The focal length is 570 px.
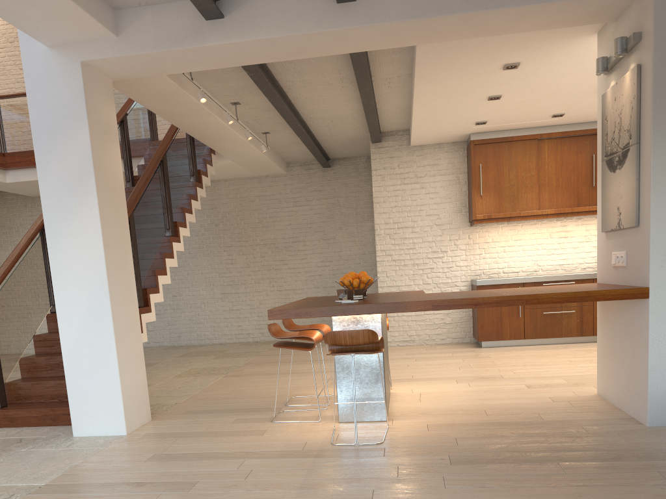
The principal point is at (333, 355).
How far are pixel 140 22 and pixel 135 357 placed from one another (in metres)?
2.44

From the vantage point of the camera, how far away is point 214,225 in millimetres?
9977

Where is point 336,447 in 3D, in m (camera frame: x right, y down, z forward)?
(0.02, 0.61, 3.75)

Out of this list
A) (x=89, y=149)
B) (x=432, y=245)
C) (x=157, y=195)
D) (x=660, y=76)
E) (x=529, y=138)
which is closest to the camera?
(x=660, y=76)

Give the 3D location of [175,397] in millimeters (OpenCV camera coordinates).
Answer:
(-1581, 432, 5707)

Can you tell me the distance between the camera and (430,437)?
3.82 meters

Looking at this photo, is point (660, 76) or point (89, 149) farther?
point (89, 149)

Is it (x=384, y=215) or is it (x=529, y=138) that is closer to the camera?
(x=529, y=138)

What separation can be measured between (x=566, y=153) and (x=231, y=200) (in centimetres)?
542

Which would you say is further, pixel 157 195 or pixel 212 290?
pixel 212 290

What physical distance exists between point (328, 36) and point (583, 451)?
10.4 feet

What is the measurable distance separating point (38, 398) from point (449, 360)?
4439mm

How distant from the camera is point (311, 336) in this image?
447 cm

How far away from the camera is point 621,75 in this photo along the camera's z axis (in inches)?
153

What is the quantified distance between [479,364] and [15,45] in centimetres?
974

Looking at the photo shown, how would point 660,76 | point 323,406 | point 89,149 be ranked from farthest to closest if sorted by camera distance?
1. point 323,406
2. point 89,149
3. point 660,76

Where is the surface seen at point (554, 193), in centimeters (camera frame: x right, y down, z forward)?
(290, -211, 741)

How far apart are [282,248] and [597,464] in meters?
7.58

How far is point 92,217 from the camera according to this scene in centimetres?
417

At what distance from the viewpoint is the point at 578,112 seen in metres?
6.65

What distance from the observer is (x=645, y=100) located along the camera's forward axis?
354cm

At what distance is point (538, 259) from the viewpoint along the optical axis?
792 centimetres

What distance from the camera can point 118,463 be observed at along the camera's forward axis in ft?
12.2
